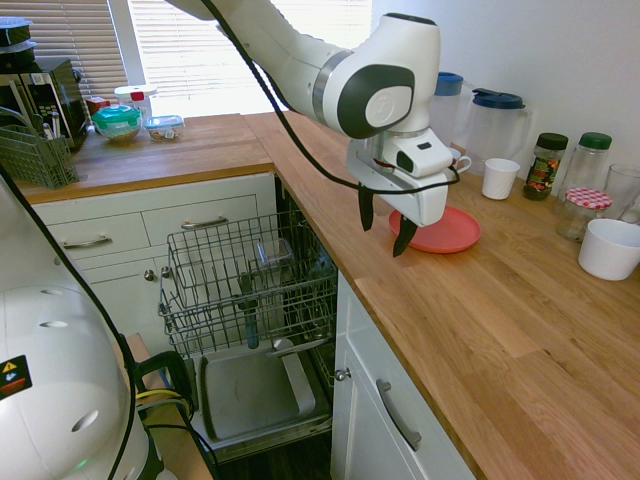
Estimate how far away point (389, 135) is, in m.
0.520
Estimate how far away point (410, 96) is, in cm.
45.7
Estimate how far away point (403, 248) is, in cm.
63.8
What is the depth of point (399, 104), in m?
0.449
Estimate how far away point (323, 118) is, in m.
0.468
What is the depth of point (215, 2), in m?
0.292
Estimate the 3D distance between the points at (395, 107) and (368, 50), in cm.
6.9
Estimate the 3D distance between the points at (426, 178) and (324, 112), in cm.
16.4
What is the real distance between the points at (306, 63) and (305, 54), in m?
0.016
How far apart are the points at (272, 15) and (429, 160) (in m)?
0.254
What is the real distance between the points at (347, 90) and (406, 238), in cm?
27.7
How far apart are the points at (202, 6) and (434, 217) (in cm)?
38.3
